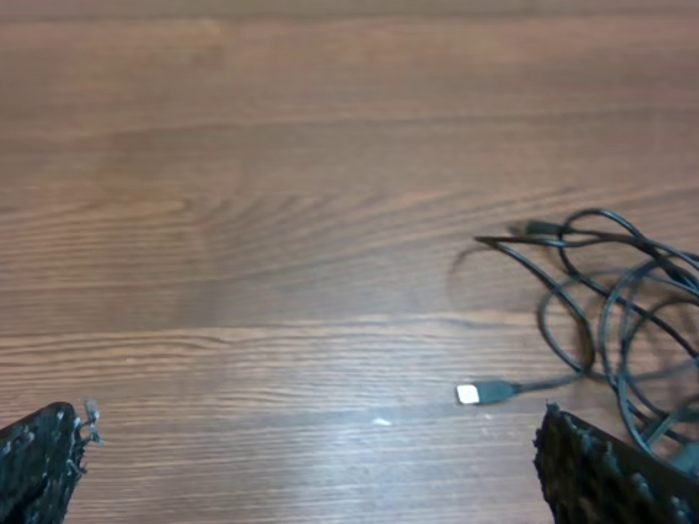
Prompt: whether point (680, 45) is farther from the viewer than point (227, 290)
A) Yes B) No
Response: A

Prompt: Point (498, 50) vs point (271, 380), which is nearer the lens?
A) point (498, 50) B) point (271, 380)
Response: B

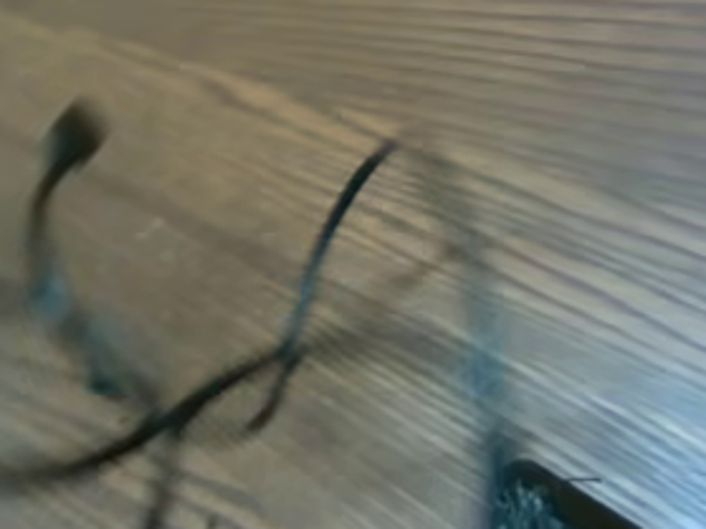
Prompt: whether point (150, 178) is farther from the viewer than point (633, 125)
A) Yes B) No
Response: A

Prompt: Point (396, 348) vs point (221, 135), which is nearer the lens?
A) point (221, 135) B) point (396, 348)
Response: B

